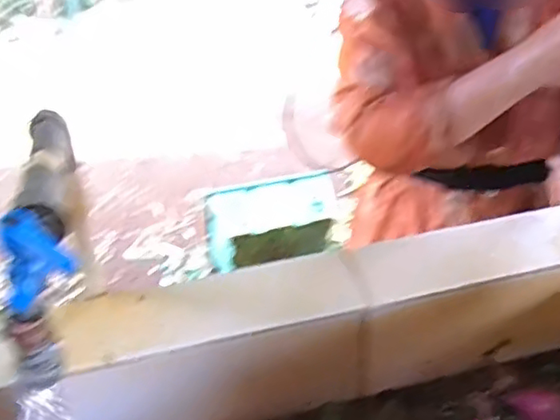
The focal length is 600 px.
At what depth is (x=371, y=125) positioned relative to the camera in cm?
80.2

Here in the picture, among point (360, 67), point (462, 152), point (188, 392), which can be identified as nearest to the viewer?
point (188, 392)

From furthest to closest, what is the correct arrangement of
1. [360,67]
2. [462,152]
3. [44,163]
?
[360,67] > [462,152] > [44,163]

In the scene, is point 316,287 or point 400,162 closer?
point 316,287

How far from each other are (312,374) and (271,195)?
63.56 inches

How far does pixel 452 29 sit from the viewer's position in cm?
88.2

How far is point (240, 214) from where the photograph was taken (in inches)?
89.02

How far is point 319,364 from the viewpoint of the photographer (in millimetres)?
672

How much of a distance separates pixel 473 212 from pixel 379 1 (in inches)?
13.94

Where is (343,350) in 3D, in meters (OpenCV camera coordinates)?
(0.070, 0.157, 0.668)

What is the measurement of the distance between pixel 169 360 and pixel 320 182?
1753 mm

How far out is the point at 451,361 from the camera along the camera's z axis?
724 mm

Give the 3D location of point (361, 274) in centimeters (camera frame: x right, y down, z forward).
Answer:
(9.1, 7.2, 67.0)

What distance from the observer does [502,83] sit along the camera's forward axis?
691mm

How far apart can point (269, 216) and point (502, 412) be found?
1623mm

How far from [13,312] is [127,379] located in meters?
0.248

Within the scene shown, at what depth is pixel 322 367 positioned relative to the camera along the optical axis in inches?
26.68

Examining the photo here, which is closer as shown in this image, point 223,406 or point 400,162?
point 223,406

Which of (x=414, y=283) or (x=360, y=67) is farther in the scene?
(x=360, y=67)

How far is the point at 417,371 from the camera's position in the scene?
0.719 meters

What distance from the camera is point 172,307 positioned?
0.655 meters

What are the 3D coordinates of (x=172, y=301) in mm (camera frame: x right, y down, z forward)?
(-118, 100, 656)

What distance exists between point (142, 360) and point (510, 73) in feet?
1.668
